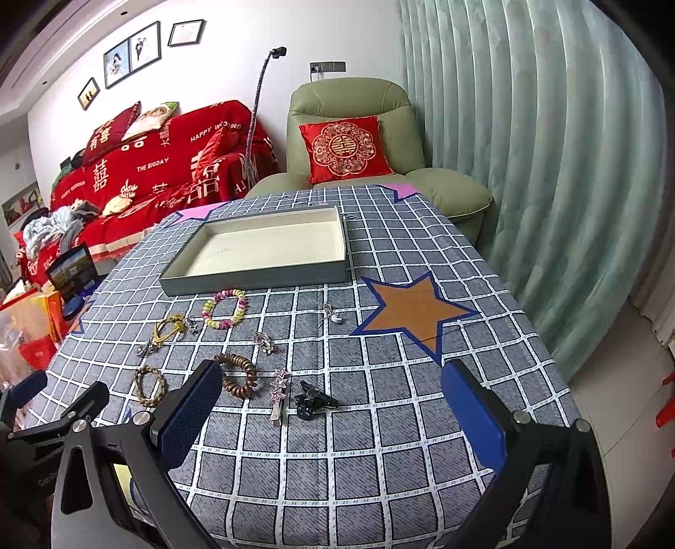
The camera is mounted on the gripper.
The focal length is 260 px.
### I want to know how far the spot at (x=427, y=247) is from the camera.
42.4 centimetres

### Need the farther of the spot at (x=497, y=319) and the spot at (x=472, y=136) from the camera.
the spot at (x=472, y=136)

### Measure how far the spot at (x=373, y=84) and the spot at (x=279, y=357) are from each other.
158.7 centimetres

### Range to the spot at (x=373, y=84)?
116.5 centimetres

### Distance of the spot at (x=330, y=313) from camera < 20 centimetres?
no

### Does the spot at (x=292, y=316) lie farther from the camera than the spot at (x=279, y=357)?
yes

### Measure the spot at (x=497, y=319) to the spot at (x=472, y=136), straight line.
106.4 centimetres

